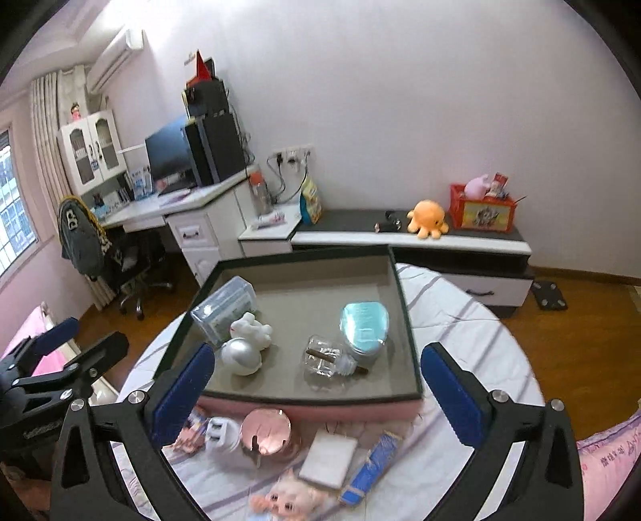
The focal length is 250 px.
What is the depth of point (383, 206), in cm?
132.6
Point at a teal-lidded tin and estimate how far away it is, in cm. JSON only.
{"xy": [363, 325], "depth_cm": 26.4}
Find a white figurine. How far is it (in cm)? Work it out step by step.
Location: (252, 330)
Opposite edges: (233, 321), (271, 339)
Apparent span = √((271 − 233)² + (339 − 321)²) = 42 px
Real span ≈ 5.0 cm
Distance = focal length × real span / apparent span = 250 × 5.0 / 42 = 29.8 cm
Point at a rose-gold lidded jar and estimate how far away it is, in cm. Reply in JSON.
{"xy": [266, 435], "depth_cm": 17.3}
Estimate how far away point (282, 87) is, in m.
1.048
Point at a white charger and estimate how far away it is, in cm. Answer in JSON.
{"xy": [220, 435], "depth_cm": 17.1}
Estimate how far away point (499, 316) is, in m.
1.040
